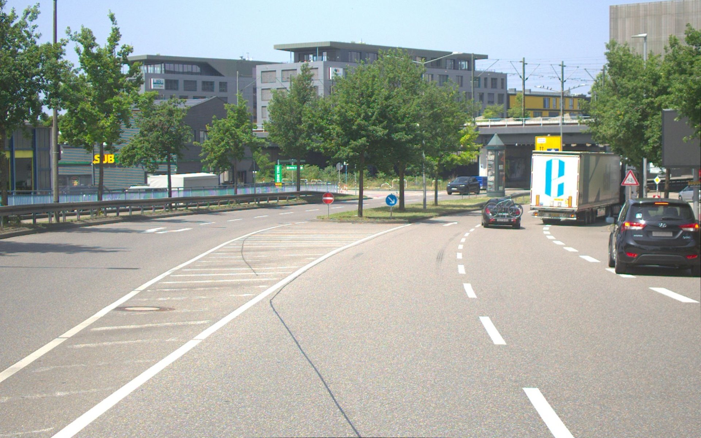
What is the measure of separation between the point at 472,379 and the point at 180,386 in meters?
2.45

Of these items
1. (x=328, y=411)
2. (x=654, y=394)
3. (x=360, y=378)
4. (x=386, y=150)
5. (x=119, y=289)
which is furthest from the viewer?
(x=386, y=150)

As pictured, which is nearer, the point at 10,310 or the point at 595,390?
the point at 595,390

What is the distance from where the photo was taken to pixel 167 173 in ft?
258

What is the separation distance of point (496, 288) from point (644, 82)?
41.1 metres

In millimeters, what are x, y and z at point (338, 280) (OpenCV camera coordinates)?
(-178, 1164, 22234)

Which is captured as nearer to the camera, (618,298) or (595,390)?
(595,390)

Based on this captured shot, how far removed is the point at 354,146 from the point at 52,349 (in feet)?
162

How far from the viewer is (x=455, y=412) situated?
8.97m

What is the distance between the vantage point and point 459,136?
245 ft

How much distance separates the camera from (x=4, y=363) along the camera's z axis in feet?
36.7

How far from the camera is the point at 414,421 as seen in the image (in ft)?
28.4

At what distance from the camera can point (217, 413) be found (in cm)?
881

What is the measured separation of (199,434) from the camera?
8096mm

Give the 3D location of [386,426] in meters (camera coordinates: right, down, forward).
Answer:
(0.25, 1.41, 8.40)

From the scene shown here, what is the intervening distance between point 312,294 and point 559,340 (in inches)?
254

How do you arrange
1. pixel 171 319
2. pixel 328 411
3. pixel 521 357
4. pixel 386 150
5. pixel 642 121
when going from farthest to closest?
pixel 386 150
pixel 642 121
pixel 171 319
pixel 521 357
pixel 328 411

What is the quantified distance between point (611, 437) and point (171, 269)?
55.0 feet

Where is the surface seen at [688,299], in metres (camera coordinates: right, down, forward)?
(5.25, 1.31, 19.34)

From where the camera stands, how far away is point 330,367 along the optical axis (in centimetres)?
1124

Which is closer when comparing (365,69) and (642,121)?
(642,121)

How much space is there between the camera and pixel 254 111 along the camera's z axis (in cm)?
7696

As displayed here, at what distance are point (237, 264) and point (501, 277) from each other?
569cm
